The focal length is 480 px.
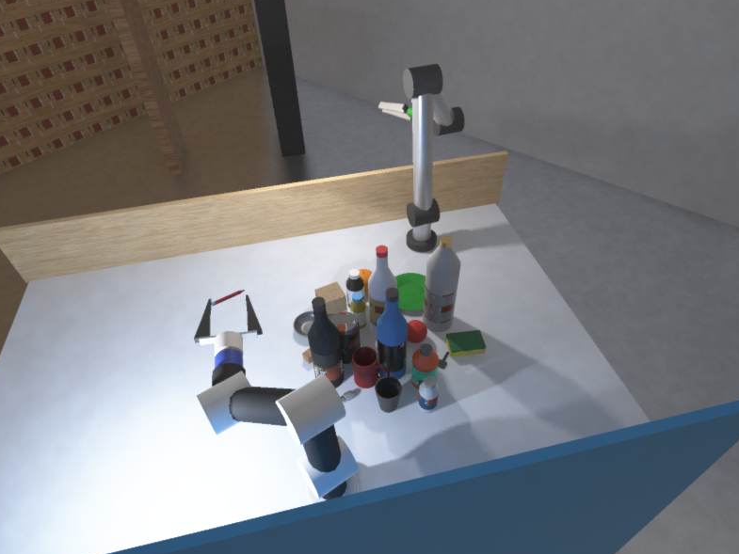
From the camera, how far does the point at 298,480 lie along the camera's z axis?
1086mm

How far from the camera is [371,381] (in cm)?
123.3

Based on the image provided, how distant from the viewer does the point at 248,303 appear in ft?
3.65

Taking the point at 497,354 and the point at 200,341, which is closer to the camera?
the point at 200,341

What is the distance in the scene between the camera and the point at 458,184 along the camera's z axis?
170.7 centimetres

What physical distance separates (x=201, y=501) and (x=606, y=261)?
2378 mm

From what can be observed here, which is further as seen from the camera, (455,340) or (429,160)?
(429,160)

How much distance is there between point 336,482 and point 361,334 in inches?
19.75

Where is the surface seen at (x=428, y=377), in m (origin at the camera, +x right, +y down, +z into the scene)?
(0.142, 0.241, 1.144)

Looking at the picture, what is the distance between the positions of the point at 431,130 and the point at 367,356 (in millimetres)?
667

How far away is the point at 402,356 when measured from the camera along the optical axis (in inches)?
47.38

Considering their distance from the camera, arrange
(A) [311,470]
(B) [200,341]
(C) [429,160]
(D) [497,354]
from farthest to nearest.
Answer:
(C) [429,160]
(D) [497,354]
(B) [200,341]
(A) [311,470]

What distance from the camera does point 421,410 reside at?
120.0 centimetres

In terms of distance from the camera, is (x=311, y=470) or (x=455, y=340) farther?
(x=455, y=340)

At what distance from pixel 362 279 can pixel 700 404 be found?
162.1 cm

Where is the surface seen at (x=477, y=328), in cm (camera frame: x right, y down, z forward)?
(31.2, 15.0, 138.2)

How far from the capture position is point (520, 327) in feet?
4.53

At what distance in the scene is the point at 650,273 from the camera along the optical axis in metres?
2.57

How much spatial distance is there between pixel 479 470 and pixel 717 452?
1.832 feet

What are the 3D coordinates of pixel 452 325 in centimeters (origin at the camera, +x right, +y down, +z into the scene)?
(24.1, 14.3, 139.2)

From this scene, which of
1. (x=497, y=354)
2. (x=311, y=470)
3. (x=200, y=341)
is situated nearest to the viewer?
(x=311, y=470)

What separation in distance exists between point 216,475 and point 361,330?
1.751 ft

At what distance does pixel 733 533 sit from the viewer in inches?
65.35
